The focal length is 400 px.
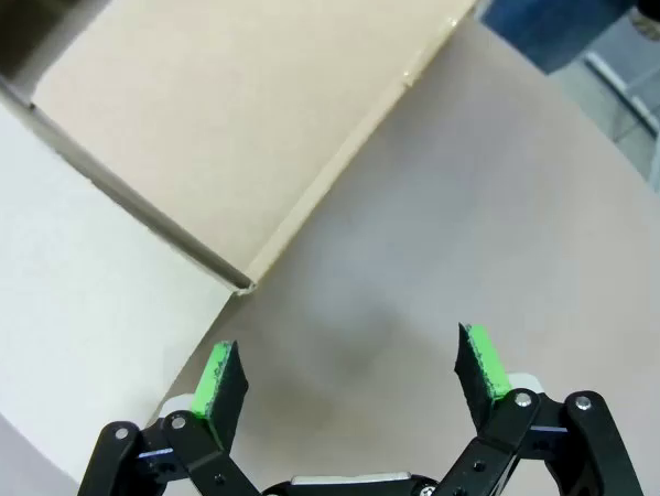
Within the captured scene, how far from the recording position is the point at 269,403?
0.236 metres

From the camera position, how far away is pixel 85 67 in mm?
126

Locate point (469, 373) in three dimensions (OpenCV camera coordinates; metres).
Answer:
(0.047, 0.042, 0.124)

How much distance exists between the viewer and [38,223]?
0.428ft

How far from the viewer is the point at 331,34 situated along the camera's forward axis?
0.480ft

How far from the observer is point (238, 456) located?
230 millimetres

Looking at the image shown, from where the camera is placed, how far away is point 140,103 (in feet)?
0.429

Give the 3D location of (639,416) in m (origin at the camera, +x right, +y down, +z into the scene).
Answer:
(0.282, 0.153, 0.264)

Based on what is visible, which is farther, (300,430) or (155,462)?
(300,430)

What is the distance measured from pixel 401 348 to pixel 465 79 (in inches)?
7.92

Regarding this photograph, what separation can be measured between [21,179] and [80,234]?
0.136ft

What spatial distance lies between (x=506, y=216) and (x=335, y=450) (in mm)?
197

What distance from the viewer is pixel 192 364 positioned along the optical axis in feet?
0.756

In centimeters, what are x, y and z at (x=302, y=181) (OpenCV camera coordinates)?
(-1.0, -2.4, 14.4)

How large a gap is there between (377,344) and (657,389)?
0.287m

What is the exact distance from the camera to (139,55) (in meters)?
0.130

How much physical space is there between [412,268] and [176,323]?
0.532 ft

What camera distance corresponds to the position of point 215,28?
13.6 cm

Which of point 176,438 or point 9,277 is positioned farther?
point 9,277

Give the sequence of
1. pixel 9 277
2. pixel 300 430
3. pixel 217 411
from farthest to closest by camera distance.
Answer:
1. pixel 300 430
2. pixel 9 277
3. pixel 217 411

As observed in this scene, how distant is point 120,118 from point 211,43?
0.045 metres

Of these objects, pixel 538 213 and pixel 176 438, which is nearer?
pixel 176 438

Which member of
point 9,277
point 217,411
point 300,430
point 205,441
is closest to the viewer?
point 205,441
